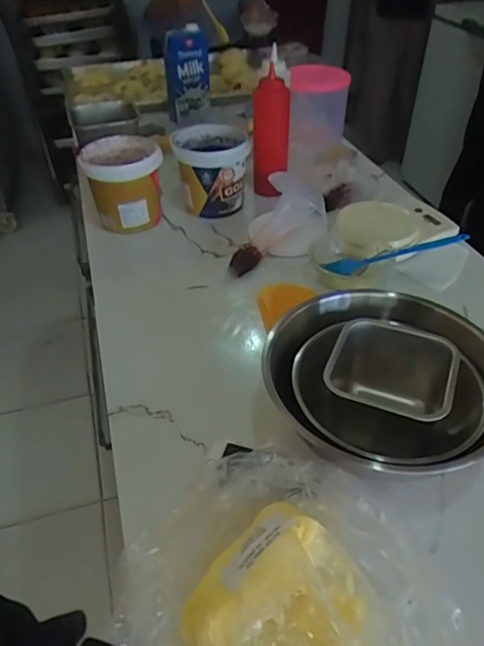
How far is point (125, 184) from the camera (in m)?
0.813
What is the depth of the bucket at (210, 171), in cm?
91.4
